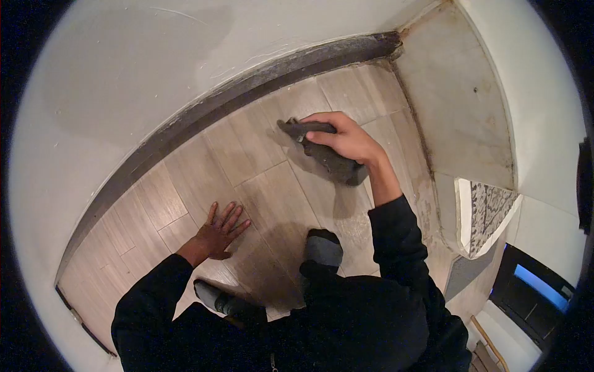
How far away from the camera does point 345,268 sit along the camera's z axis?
1.718ft

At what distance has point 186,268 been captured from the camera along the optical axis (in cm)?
29.7

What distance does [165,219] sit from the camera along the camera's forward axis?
1.452 ft

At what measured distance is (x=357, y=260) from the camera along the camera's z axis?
20.43 inches

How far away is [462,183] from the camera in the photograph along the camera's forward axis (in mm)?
408

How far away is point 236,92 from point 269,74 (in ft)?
0.248

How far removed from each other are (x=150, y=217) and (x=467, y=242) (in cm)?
106.1

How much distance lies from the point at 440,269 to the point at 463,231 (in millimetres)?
278

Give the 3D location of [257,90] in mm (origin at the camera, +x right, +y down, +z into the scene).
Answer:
(-92, -205, 368)

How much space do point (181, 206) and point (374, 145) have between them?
0.484 m

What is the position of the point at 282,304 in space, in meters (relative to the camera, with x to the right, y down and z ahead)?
(-0.051, 0.344, 0.474)

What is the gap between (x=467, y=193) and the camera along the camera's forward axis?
1.371 ft

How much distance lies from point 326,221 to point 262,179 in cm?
19.7

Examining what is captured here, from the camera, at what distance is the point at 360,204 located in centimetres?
49.3

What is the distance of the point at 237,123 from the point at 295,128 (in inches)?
6.88

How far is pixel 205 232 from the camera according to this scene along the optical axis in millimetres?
389

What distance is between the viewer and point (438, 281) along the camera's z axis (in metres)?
0.627

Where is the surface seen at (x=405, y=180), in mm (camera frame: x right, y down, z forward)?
(311, -16, 501)
